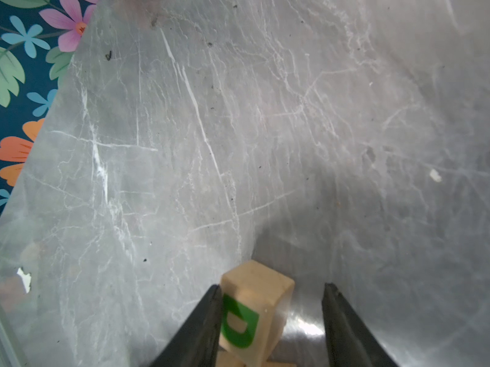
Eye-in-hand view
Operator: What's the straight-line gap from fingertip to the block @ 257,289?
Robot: 0.8 centimeters.
